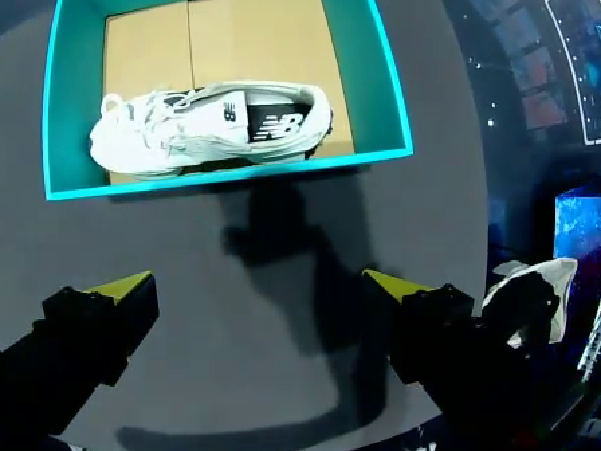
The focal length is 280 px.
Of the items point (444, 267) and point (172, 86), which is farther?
point (444, 267)

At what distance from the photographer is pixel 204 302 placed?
0.382m

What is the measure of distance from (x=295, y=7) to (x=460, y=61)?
32.8cm

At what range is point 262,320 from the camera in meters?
0.401

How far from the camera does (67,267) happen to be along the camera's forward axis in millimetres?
335

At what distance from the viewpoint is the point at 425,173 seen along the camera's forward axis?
1.380ft

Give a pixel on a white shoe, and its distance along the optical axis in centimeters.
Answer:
[205,129], 25.2 centimeters

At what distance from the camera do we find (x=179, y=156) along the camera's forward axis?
27.0 centimetres

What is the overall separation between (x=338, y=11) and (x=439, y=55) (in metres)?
0.224

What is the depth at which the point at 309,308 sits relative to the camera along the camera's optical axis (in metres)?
0.412

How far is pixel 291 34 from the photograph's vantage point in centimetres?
34.6

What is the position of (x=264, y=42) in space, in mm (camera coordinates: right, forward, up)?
(-44, 340, 257)

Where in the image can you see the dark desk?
[12, 254]

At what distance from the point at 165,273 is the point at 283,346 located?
0.208 meters

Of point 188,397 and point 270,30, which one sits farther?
point 188,397

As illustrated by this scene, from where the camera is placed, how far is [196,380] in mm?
398

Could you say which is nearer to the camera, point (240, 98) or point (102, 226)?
point (240, 98)

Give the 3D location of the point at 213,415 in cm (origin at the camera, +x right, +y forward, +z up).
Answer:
(-13.5, 41.4, -35.1)

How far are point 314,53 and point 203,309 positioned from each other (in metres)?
0.405
